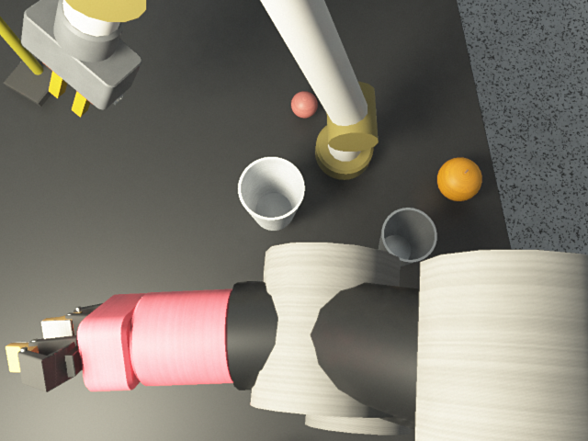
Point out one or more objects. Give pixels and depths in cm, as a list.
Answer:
- cup [271,192]: 84.4 cm
- ball [304,104]: 84.5 cm

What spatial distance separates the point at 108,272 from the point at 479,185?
1.774 ft

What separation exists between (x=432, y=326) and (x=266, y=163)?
0.495 meters

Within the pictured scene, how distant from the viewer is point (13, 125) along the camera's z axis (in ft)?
2.868

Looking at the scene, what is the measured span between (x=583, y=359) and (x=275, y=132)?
67.2cm

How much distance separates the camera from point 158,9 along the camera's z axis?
3.037 ft

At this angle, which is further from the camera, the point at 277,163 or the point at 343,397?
the point at 277,163

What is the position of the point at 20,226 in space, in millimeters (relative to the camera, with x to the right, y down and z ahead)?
(-388, 8, 836)

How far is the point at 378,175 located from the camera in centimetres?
85.8

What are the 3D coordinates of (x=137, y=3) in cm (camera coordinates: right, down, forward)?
(-12.7, -17.6, 47.1)

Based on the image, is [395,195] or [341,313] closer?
[341,313]

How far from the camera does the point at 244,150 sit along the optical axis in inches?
34.13

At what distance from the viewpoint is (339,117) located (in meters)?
0.680

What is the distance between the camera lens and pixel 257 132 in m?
0.874

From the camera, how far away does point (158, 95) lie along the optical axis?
2.915 ft

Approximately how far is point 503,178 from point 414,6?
781 millimetres

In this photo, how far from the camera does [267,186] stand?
2.693 feet
